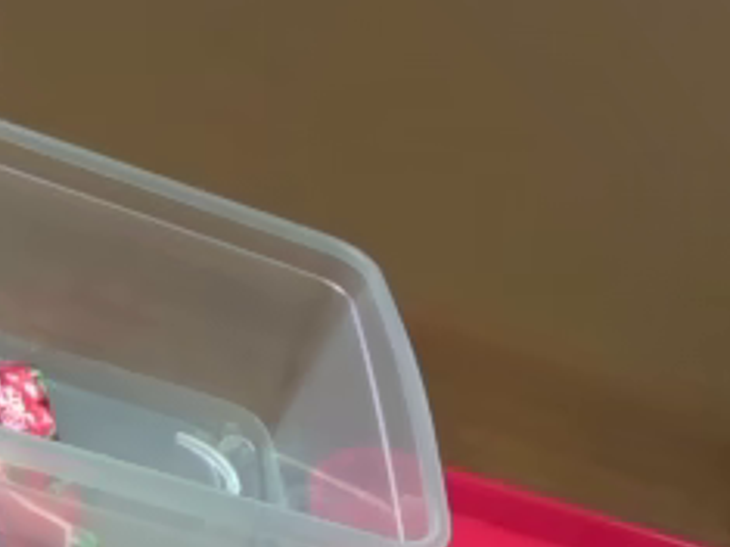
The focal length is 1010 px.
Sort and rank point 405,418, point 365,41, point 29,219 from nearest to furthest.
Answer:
1. point 405,418
2. point 29,219
3. point 365,41

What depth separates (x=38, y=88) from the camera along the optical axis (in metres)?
0.565

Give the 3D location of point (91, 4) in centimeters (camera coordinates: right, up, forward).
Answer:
(-15.1, 14.8, 55.0)

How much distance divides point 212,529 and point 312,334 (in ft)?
0.571

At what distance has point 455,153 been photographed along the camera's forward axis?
62.3cm

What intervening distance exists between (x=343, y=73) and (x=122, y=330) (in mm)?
245

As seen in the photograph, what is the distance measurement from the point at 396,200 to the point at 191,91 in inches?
5.58

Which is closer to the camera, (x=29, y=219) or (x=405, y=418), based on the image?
(x=405, y=418)

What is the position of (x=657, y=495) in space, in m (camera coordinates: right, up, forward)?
(0.157, -0.122, 0.573)

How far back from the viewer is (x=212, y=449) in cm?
41.4

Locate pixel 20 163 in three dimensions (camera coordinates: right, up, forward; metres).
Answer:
(-0.130, 0.042, 0.368)

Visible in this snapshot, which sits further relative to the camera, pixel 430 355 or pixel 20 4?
pixel 430 355

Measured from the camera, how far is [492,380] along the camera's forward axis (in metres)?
0.613

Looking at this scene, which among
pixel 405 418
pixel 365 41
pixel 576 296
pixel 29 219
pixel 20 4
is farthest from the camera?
pixel 576 296

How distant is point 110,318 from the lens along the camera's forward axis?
40.2 cm

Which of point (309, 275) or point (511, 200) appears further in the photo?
point (511, 200)

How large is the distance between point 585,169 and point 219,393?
310 millimetres

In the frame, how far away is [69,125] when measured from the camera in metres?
0.577

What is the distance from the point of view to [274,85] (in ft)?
1.923

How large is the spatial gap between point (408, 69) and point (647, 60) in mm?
137

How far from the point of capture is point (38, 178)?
14.57 inches

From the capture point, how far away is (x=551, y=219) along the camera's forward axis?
2.140 ft

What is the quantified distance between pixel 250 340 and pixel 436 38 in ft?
0.830
